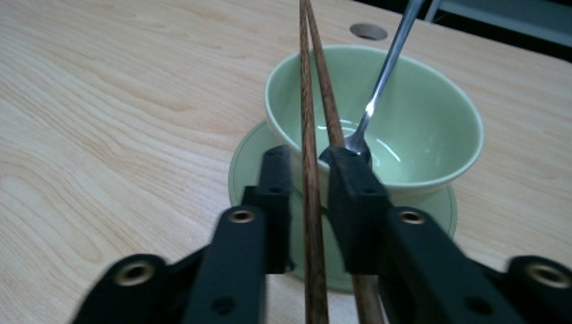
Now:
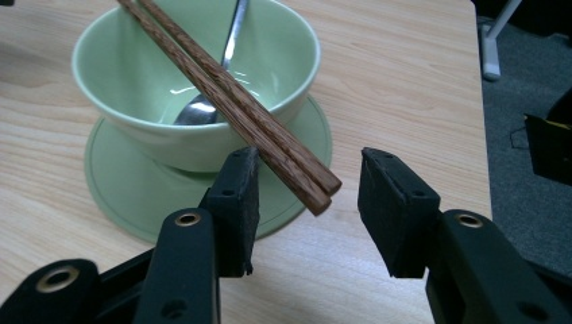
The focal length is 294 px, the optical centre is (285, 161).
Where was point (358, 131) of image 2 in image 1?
[477, 192]
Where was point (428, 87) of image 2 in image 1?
[545, 154]
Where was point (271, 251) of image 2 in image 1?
hidden
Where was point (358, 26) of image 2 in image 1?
[464, 84]
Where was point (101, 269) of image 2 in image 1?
hidden
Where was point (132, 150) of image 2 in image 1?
hidden
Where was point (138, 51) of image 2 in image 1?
[293, 96]
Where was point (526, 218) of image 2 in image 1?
out of view
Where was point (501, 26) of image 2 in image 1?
out of view
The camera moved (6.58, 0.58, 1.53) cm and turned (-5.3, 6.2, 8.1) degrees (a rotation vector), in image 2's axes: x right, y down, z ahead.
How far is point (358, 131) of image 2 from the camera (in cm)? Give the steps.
Same point in image 1: (477, 192)
Lens distortion: small
Corrected for the turn = (477, 192) rotated by (5.3, -6.2, -8.1) degrees = (435, 140)
Shift in x = 435 − 358 = 77 px
Pixels from centre = 435 − 285 = 150 px
Depth = (focal length × move right − pixels from centre × move ahead) / shift = (294 × 6.58 − 150 × 1.53) / 77 = (1934.52 − 229.5) / 77 = 1705.02 / 77 = 22.1 cm
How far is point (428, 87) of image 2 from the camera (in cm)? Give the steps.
Same point in image 1: (545, 154)
Lens distortion: small
Corrected for the turn = (545, 154) rotated by (5.3, -6.2, -8.1) degrees = (491, 96)
Shift in x = 491 − 428 = 63 px
Pixels from centre = 491 − 285 = 206 px
Depth = (focal length × move right − pixels from centre × move ahead) / shift = (294 × 6.58 − 206 × 1.53) / 63 = (1934.52 − 315.18) / 63 = 1619.34 / 63 = 25.7 cm
